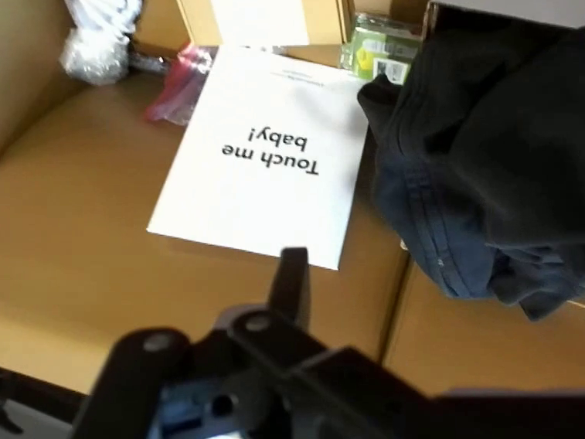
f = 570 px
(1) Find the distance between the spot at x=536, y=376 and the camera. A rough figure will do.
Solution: Roughly 59cm.
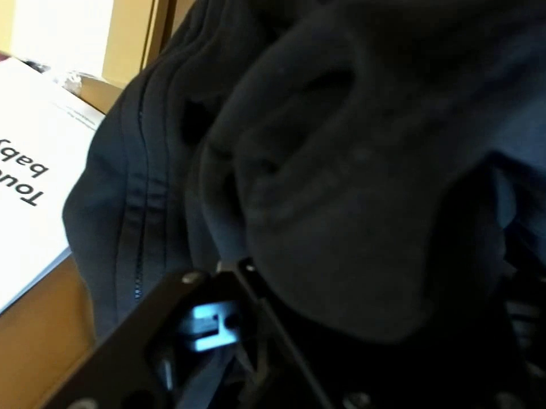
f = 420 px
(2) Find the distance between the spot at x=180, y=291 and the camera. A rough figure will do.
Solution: Roughly 11cm.
